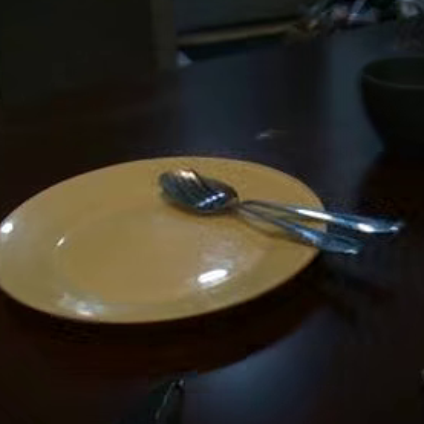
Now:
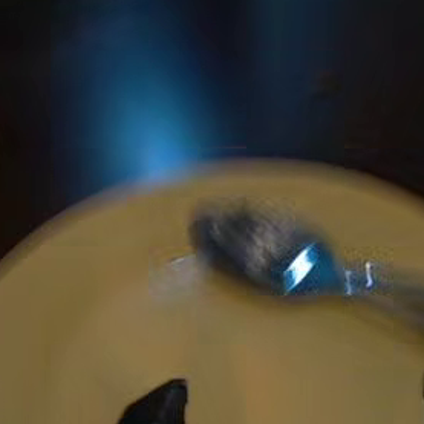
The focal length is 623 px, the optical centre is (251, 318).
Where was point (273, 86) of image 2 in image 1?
[239, 129]
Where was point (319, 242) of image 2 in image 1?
[225, 177]
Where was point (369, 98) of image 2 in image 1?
[293, 138]
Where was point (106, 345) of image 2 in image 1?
[99, 202]
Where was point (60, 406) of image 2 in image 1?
[68, 219]
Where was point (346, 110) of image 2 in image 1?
[276, 141]
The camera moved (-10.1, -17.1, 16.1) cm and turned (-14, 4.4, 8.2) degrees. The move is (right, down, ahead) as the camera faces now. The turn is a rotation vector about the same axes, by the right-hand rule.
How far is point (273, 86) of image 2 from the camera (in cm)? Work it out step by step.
Same point in image 1: (239, 129)
Lens distortion: small
Without the rotation = (239, 129) rotated by (14, -4.4, -8.2) degrees = (145, -48)
Parallax in y = -48 - 86 = -134 px
Pixels from centre = -48 - 318 = -366 px
Depth = (focal length * move down - pixels from centre * move ahead) / parallax = (623 * (-17.1) - (-366) * 16.1) / (-134) = (-10653.3 - (-5892.6)) / (-134) = -4760.7 / (-134) = 35.5 cm
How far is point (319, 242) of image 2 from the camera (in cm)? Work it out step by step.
Same point in image 1: (225, 177)
Lens distortion: small
Without the rotation = (225, 177) rotated by (14, -4.4, -8.2) degrees = (139, 12)
Parallax in y = 12 - 242 = -230 px
Pixels from centre = 12 - 318 = -306 px
Depth = (focal length * move down - pixels from centre * move ahead) / parallax = (623 * (-17.1) - (-306) * 16.1) / (-230) = (-10653.3 - (-4926.6)) / (-230) = -5726.7 / (-230) = 24.9 cm
